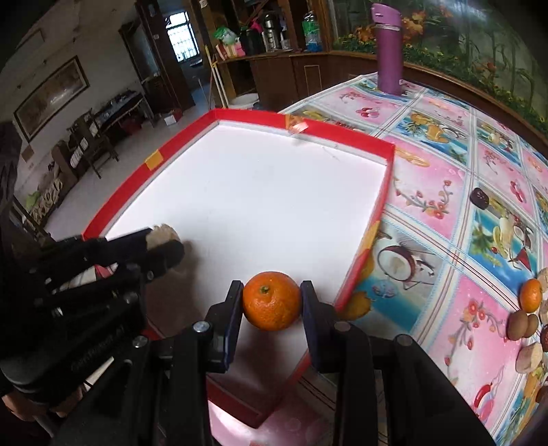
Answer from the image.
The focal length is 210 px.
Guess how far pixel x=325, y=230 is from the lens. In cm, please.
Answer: 16.2 centimetres.
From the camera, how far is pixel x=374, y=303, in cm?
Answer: 12.6 centimetres.
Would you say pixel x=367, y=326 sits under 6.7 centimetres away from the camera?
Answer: No.
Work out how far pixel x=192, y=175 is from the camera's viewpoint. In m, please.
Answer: 0.227 metres.
